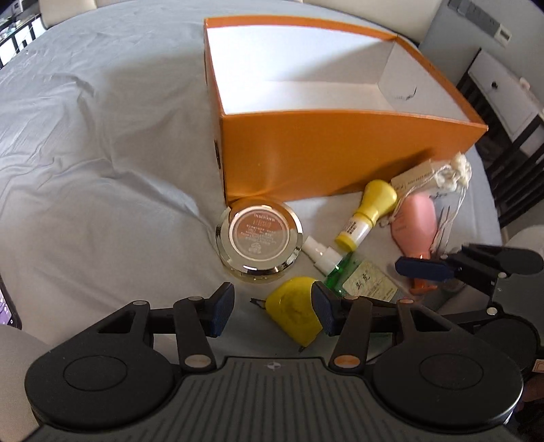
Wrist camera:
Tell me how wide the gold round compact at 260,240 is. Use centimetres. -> 7.3 cm
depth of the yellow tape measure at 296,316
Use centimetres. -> 19.3 cm
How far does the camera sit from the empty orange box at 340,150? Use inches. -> 7.6 in
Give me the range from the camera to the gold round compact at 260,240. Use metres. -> 0.208 m
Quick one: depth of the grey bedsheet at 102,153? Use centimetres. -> 25.1 cm
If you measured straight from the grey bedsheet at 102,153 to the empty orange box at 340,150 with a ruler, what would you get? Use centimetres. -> 27.2 cm
